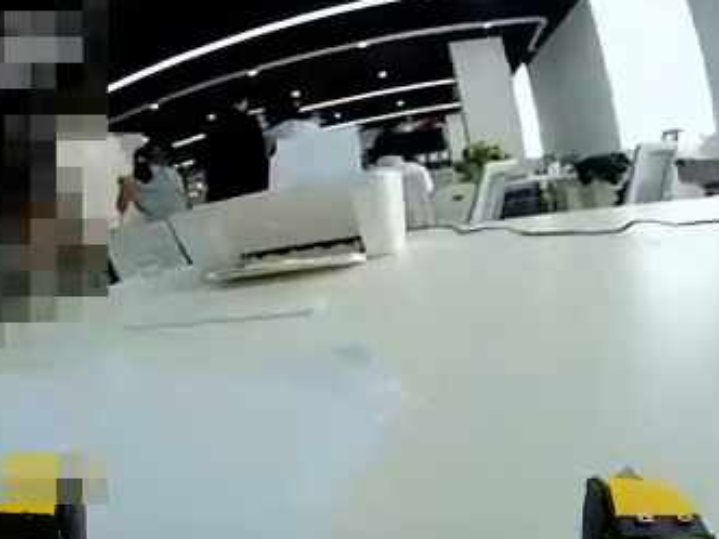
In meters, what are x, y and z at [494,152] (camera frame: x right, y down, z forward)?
(1.031, -0.886, 3.284)

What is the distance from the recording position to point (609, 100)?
366.2 cm

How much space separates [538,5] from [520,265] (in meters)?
5.089

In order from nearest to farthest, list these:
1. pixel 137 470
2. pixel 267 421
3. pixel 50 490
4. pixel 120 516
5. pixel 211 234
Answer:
1. pixel 50 490
2. pixel 120 516
3. pixel 137 470
4. pixel 267 421
5. pixel 211 234

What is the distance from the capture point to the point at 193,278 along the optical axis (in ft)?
3.127

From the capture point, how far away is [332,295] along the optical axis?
0.571m

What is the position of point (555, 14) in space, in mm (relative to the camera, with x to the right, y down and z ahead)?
(2334, -2988, 4393)

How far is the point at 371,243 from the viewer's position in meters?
0.789

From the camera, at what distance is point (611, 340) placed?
0.923 feet

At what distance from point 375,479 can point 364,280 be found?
17.14 inches

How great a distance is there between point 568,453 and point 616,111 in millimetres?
4390

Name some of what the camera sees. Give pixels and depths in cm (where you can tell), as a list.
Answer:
- table [613,336]: 28.6 cm
- thin sheet [213,466]: 21.6 cm
- white printer [276,215]: 80.1 cm
- black cable [678,224]

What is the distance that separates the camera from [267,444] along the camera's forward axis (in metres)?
0.234

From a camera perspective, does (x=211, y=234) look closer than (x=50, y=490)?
No

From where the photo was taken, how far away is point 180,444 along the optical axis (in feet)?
0.795

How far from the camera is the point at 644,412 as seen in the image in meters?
0.190

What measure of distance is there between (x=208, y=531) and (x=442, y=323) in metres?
0.273

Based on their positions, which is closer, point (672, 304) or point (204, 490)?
point (204, 490)
